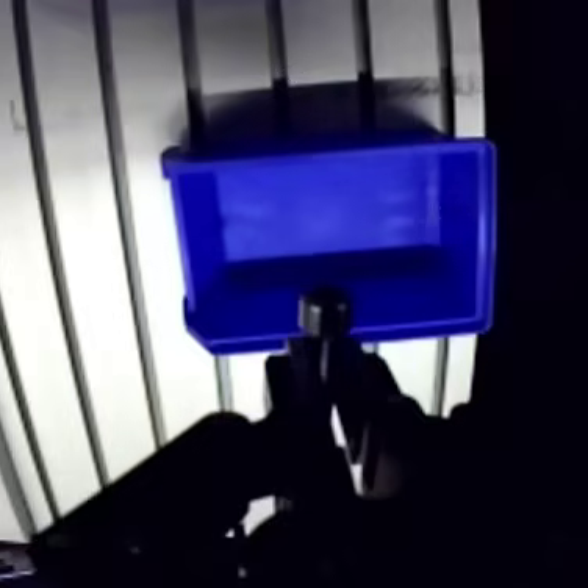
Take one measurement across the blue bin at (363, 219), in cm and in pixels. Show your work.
Real size ≈ 16.9 cm
Edge pixels: (182, 252), (493, 239)
Size in the image = sqrt((493 - 182)^2 + (252 - 239)^2) = 311 px
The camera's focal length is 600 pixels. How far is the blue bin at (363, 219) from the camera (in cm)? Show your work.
Depth = focal length * real size / size in the image = 600 * 16.9 / 311 = 32.6 cm
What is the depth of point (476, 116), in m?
0.327
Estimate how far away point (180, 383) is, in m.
0.406
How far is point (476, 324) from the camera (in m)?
0.301
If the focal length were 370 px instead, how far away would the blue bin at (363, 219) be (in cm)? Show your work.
Depth = focal length * real size / size in the image = 370 * 16.9 / 311 = 20.1 cm
